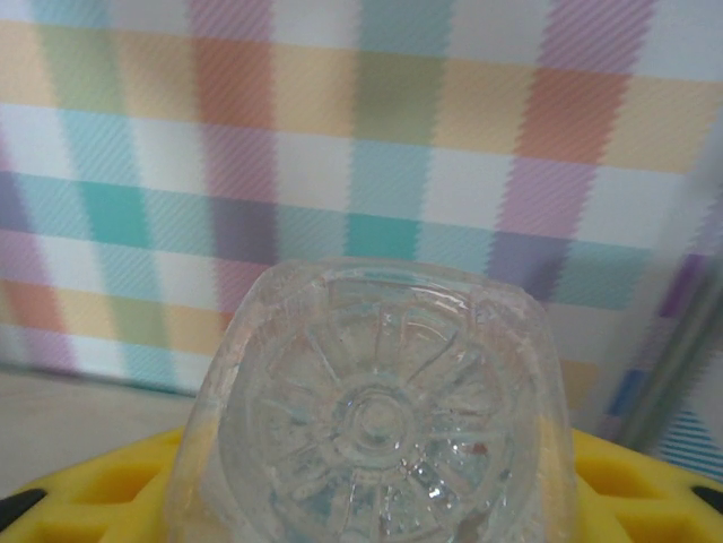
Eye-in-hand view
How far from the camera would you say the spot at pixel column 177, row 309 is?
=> 0.644m.
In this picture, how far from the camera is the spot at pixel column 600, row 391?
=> 0.612m.
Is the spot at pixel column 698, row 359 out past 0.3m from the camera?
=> Yes.
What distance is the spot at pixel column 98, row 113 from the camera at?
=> 0.512m.
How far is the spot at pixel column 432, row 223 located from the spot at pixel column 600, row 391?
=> 0.347m.
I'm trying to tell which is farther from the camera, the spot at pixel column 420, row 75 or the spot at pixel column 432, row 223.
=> The spot at pixel column 432, row 223.
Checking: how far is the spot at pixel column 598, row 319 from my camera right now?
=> 0.556m.
